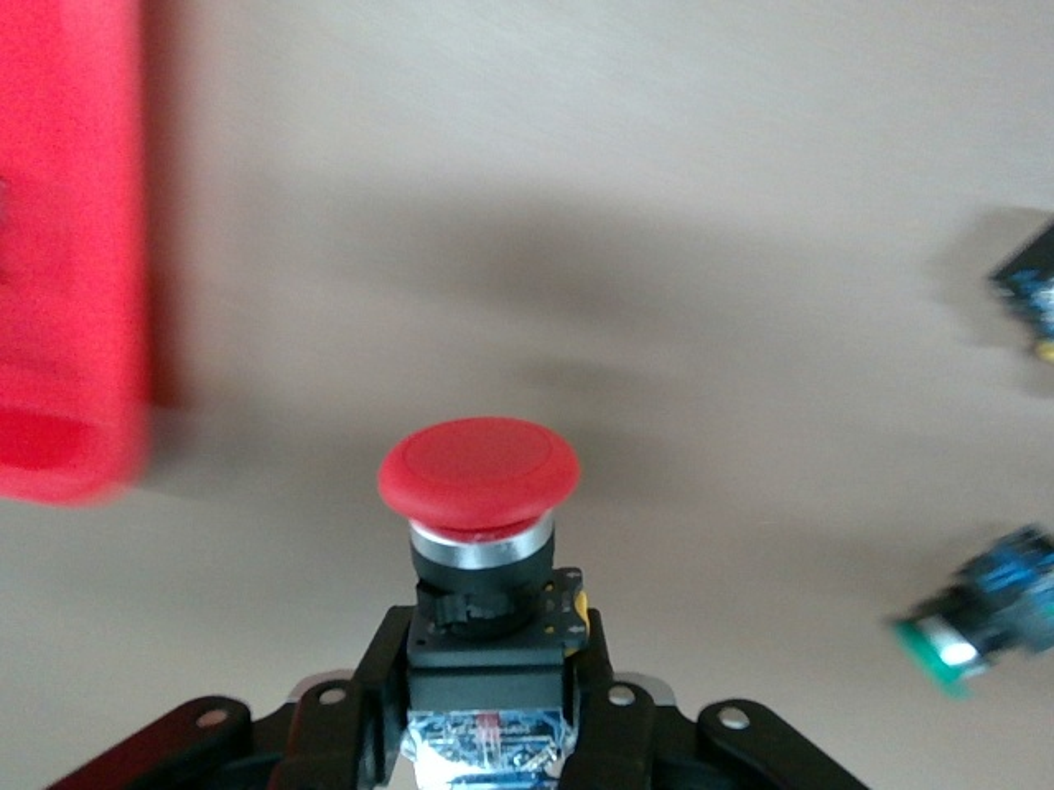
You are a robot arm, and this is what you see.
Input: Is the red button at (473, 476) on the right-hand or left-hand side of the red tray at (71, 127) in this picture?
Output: right
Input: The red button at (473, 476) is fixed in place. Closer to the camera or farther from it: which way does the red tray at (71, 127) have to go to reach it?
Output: closer
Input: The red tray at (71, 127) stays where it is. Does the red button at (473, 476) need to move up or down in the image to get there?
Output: up
